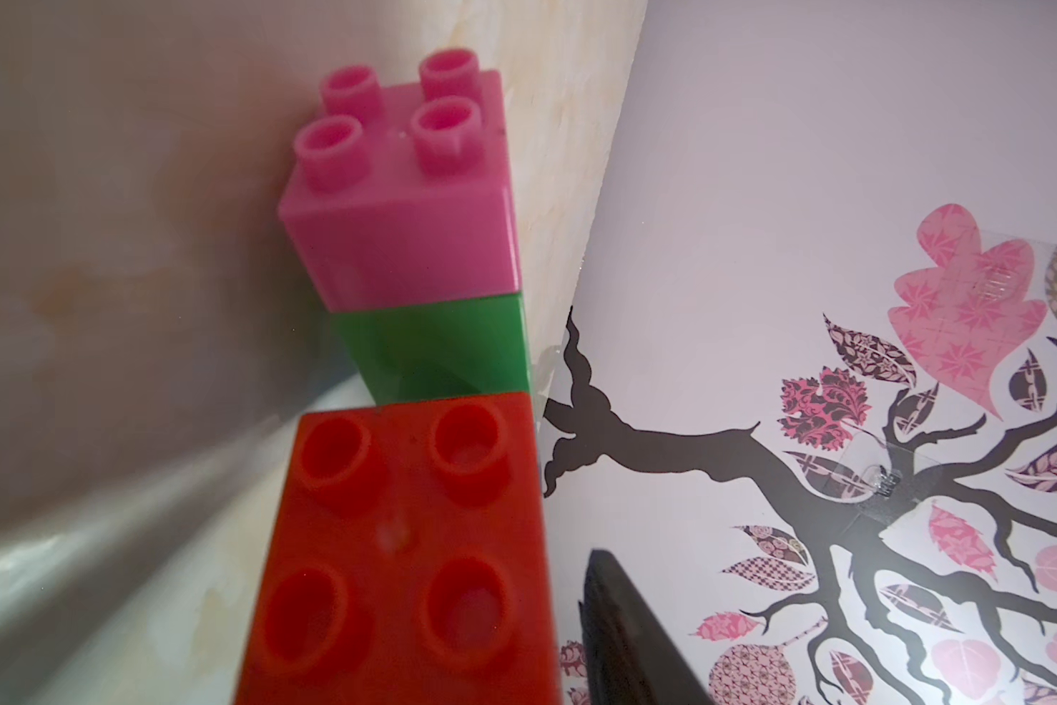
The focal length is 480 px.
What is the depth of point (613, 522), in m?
0.626
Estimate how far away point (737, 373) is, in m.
0.540
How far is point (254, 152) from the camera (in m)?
0.074
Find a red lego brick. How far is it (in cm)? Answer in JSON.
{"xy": [383, 555], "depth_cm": 6.4}
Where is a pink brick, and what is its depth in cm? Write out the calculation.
Pixel: (397, 202)
Edges: (285, 192), (508, 170)
Apparent span = √((508 − 285)² + (192 − 170)²) = 224 px
Physical span ≈ 3.3 cm
Distance = focal length × physical span / apparent span = 480 × 3.3 / 224 = 7.1 cm
